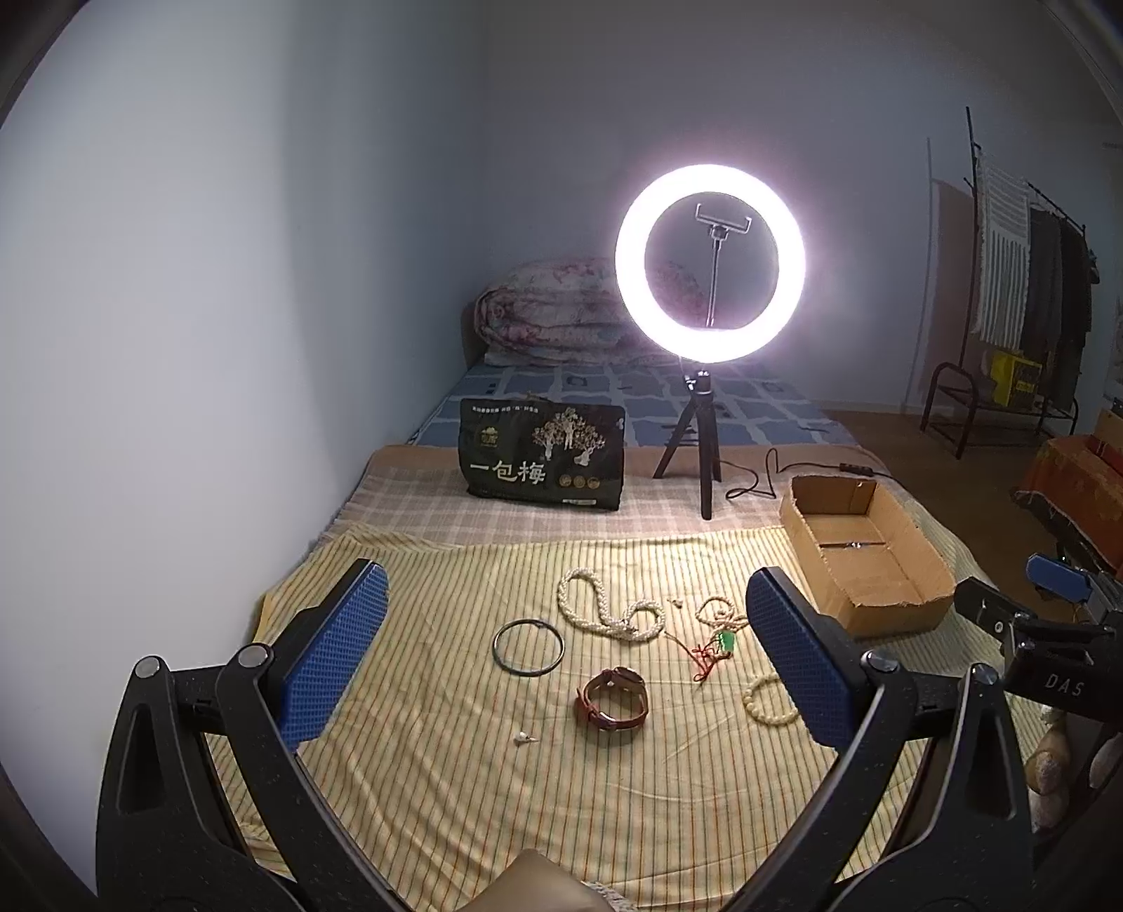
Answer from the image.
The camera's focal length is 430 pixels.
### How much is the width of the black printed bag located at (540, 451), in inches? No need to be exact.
~6in

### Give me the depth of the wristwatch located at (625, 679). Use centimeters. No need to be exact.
~34cm

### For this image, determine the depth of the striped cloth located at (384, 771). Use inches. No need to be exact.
~10in

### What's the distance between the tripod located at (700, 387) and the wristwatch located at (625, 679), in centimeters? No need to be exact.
~40cm

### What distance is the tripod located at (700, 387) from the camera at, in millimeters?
~578mm

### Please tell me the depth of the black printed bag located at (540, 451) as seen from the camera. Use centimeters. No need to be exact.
~60cm

